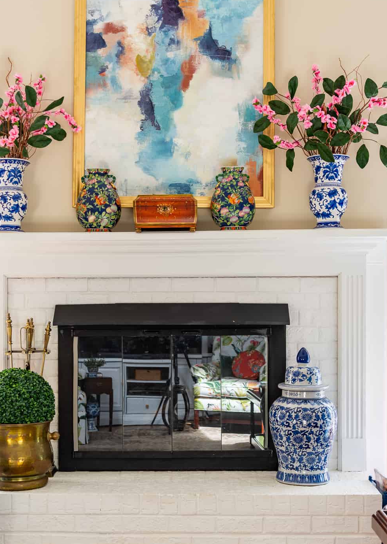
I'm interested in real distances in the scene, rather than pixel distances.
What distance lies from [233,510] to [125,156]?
67.5 inches

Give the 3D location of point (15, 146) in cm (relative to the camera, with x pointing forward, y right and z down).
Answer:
(312, -87, -61)

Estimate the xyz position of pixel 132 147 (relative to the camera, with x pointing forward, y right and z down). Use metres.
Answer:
(3.20, -0.30, -0.62)

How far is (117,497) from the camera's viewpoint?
280 centimetres

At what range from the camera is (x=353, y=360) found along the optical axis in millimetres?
3152

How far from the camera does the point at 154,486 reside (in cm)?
289

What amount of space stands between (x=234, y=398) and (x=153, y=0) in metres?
2.00

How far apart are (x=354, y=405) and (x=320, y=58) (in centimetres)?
171

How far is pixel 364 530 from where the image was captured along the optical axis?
2830mm

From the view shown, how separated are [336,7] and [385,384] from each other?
189cm

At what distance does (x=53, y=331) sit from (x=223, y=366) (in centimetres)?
85

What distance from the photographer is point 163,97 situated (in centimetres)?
321

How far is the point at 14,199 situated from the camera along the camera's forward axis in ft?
10.0

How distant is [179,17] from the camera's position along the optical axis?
10.5 ft

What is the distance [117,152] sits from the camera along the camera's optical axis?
3205mm

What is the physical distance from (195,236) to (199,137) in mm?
540

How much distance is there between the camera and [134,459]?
3124 millimetres

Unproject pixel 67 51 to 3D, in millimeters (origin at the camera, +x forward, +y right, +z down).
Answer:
(3220, -636, -1108)
